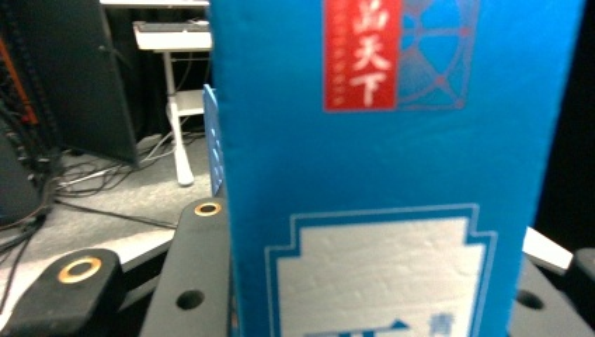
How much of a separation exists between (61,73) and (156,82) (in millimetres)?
432

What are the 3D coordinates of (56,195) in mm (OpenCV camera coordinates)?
(-1191, 134, 1494)

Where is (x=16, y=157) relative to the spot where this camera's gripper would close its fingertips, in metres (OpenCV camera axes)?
(-1.110, -0.038, 1.079)

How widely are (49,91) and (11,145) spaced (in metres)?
0.402

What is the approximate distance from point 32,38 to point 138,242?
100.9 centimetres

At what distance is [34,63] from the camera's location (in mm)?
1404

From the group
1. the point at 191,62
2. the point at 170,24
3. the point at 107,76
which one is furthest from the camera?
the point at 191,62

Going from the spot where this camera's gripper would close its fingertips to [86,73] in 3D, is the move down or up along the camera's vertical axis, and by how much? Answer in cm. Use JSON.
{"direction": "up", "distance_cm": 41.6}

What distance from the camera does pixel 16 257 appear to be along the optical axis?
118.0 cm

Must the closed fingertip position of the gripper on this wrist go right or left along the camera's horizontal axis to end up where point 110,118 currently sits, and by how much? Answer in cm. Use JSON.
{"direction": "left", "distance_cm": 89.5}

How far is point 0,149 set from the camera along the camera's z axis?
1.136 metres

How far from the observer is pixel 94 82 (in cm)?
134.6

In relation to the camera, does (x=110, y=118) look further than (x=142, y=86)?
No

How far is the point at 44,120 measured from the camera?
1524mm

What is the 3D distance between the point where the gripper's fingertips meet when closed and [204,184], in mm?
1640

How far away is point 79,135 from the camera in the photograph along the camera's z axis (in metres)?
1.579

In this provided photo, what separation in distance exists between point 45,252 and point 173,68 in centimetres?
110.6

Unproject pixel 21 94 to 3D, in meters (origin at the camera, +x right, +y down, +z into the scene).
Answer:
(-1.295, -0.348, 1.420)

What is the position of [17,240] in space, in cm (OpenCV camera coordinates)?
(-114.2, 29.3, 123.3)

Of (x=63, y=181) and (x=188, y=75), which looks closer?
(x=63, y=181)

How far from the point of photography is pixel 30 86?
1.437 meters

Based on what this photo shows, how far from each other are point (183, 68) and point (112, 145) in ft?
2.005

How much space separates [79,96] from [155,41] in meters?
0.495

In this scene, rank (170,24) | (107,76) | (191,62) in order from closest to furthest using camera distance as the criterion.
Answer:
(107,76) → (170,24) → (191,62)

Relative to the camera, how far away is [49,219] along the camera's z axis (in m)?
1.353

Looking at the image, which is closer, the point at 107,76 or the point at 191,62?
the point at 107,76

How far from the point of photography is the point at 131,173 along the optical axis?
169.6 cm
